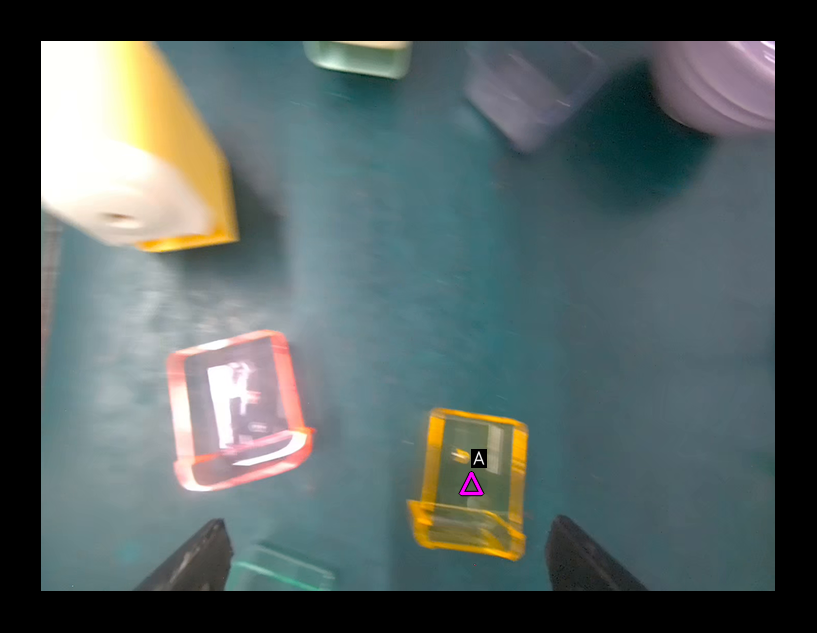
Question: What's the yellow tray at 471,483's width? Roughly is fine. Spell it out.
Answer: fifty-nine millimetres

